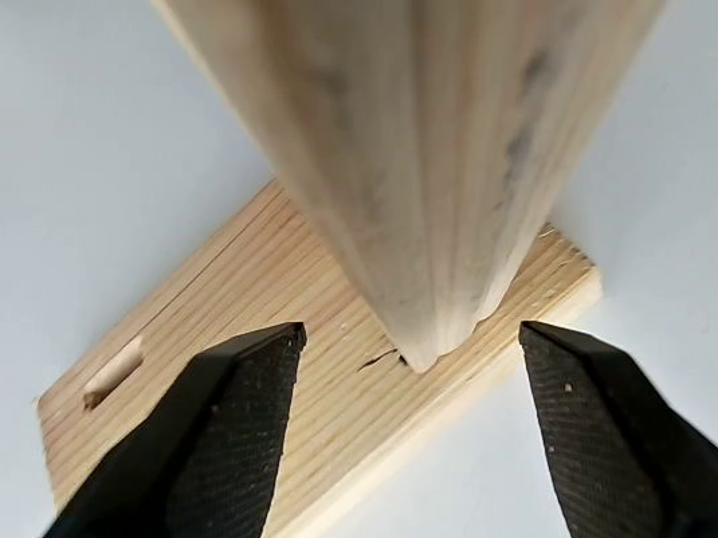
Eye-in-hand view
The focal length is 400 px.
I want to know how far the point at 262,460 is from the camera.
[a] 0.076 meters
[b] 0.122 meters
a
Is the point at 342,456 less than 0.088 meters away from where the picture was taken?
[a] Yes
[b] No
b
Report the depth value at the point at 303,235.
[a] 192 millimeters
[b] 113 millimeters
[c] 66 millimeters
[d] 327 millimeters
a
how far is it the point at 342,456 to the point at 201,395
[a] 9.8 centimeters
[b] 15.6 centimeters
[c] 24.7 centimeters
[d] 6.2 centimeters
a
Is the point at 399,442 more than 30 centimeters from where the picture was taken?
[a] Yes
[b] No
b
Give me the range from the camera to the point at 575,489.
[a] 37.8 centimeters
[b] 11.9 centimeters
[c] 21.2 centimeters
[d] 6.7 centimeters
d
